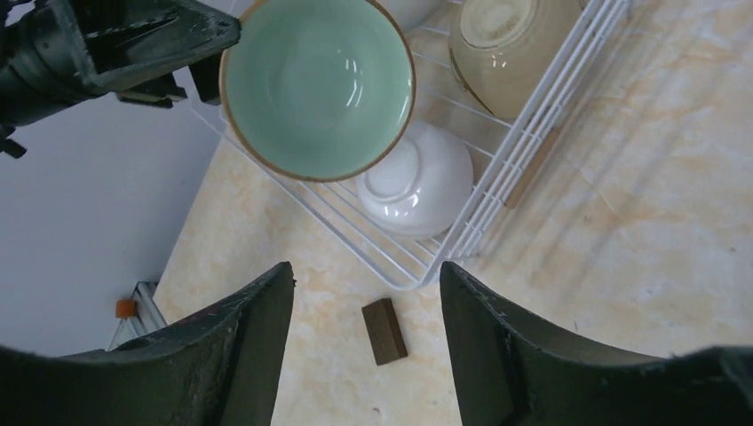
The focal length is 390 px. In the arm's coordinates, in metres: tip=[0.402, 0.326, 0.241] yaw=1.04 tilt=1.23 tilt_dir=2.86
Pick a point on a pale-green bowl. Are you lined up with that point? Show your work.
Pale-green bowl: at (317, 70)
Where the gripper would land if lowered straight down: (518, 300)
Gap right in the picture: about -0.065 m
Gap up in the picture: about 0.139 m
Picture right, in the arm's axes = (cos(yaw), sin(yaw)) = (cos(1.04), sin(1.04)) = (0.506, 0.862)
Picture up, in the arm's axes = (-sin(yaw), cos(yaw)) = (-0.862, 0.506)
Move = gap right * picture right + gap up * picture up = -0.065 * (0.506, 0.862) + 0.139 * (-0.862, 0.506) = (-0.153, 0.014) m
New position = tip + move = (0.402, 0.326) + (-0.153, 0.014) = (0.249, 0.340) m
Length of the move = sqrt((-0.153)^2 + 0.014^2) = 0.154 m
Lined up (within 0.02 m)? 0.154 >= 0.02, so no
